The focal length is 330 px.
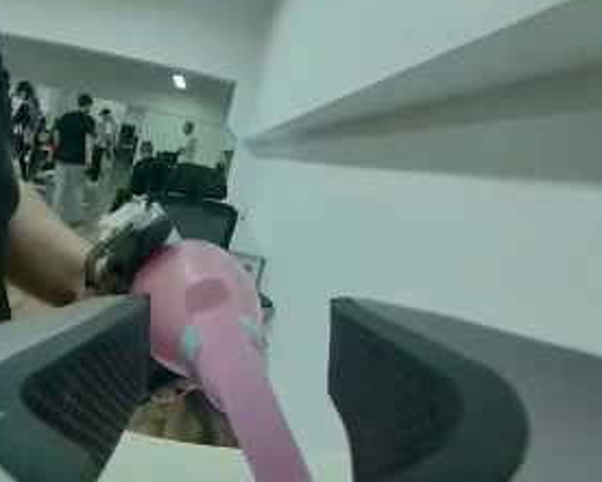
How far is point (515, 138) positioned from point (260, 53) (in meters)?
3.264

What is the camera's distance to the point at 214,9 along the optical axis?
286.3cm

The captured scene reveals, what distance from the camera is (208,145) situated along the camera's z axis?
12.694 feet

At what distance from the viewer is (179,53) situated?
9.517 feet

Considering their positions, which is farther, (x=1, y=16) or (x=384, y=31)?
(x=1, y=16)

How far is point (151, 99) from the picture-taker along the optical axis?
3.533 meters

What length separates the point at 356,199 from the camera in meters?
1.025

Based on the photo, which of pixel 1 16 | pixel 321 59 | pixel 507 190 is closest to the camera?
pixel 507 190

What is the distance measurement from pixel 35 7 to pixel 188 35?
1.996 meters

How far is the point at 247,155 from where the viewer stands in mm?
3354

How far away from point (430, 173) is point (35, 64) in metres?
4.826

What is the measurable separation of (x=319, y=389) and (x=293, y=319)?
384mm

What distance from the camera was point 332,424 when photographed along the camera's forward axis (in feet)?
3.024

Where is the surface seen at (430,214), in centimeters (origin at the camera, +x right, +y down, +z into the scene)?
(27.0, -4.6, 69.3)

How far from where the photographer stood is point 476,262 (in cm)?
56.3

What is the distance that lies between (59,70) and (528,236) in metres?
4.794

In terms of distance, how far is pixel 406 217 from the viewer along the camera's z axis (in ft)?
2.536

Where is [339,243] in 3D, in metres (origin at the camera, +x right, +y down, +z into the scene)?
(0.124, 0.009, 1.106)

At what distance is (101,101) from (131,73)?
552mm

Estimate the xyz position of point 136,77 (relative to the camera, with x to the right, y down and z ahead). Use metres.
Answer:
(-2.048, -1.995, 3.410)

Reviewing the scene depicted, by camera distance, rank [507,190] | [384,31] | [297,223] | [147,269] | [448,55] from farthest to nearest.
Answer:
[297,223] > [384,31] > [507,190] > [448,55] > [147,269]

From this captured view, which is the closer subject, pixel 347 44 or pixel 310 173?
pixel 347 44

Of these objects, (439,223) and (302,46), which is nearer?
(439,223)
